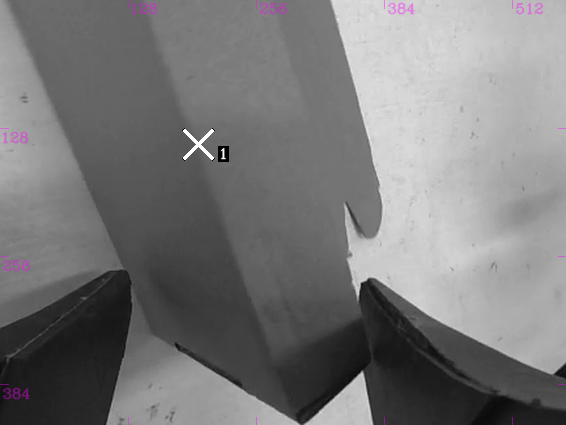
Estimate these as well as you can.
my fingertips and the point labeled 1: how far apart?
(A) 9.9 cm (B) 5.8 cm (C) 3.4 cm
(B) 5.8 cm
